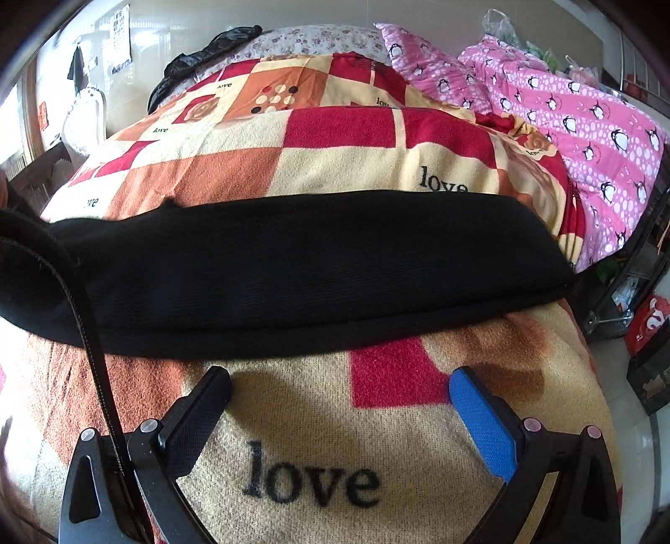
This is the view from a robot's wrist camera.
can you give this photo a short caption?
black cloth laid across a colorful bed
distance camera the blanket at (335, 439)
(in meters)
around 0.093 m
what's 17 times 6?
17 times 6 is 102.
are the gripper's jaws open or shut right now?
the gripper's jaws are open, with a wide gap between them.
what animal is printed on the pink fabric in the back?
little penguins
